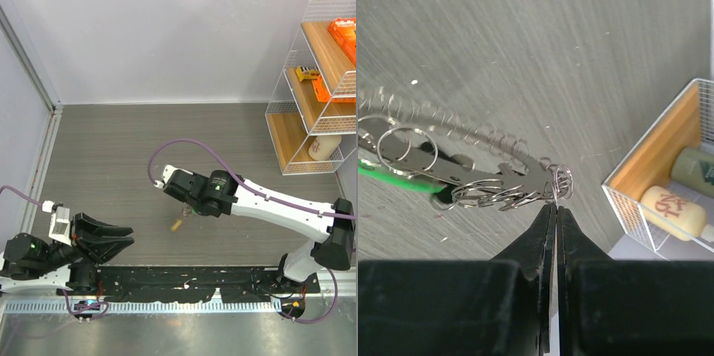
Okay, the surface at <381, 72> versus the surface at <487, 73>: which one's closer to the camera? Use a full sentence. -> Between the surface at <381, 72> and the surface at <487, 73>, the one closer to the camera is the surface at <381, 72>.
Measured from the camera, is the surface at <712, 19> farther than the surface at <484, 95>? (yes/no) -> Yes.
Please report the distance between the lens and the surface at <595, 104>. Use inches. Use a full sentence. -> The range from the camera to the surface at <595, 104> is 16.8 inches.
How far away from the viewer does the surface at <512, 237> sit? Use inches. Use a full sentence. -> The distance between the lens and the surface at <512, 237> is 17.1 inches.
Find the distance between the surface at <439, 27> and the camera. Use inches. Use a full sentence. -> The photo places the surface at <439, 27> at a depth of 10.6 inches.
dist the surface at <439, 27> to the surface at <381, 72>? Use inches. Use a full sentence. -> Taking depth into account, the surface at <439, 27> and the surface at <381, 72> are 2.6 inches apart.
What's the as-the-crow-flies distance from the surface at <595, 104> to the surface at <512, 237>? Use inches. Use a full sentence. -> The vector from the surface at <595, 104> to the surface at <512, 237> has a length of 9.2 inches.
